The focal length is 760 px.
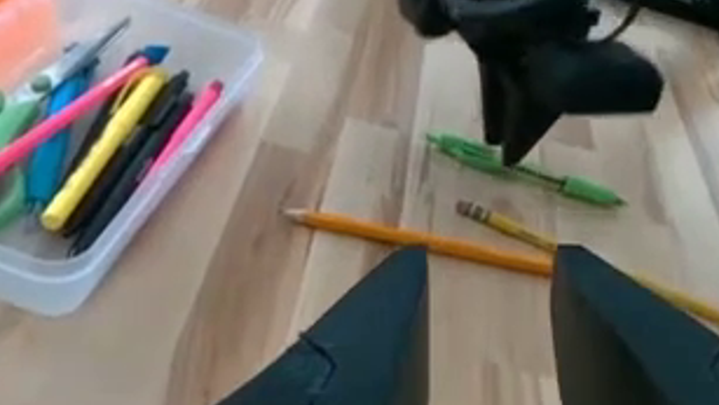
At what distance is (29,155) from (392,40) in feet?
0.95

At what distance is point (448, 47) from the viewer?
58.5cm

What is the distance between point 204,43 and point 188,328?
196 millimetres

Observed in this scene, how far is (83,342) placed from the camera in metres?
0.32

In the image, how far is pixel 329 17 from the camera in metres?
0.57

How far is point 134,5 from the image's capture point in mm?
465

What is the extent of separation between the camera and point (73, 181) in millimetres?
358

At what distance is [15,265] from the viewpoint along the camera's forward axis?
1.000 ft

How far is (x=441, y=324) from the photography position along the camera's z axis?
0.37 m

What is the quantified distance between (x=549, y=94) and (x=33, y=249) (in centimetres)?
24.1

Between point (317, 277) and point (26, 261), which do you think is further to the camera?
point (317, 277)

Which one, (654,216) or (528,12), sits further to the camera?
(654,216)

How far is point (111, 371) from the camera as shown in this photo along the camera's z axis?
315mm

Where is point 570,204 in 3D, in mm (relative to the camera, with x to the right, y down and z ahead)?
(134, 1, 473)

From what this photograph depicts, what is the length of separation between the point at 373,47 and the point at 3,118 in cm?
26.4

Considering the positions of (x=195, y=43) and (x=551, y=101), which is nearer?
(x=551, y=101)

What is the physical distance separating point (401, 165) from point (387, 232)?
0.07 m

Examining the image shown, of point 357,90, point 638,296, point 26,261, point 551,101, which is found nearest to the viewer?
point 638,296

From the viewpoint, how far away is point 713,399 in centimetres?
6.2

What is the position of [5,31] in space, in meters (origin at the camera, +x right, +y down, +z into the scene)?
(-0.189, -0.093, 0.421)

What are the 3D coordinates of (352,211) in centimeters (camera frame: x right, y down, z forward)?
(-0.3, 0.5, 41.8)

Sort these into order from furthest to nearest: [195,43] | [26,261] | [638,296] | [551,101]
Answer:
[195,43], [551,101], [26,261], [638,296]

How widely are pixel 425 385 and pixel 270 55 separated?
443 millimetres
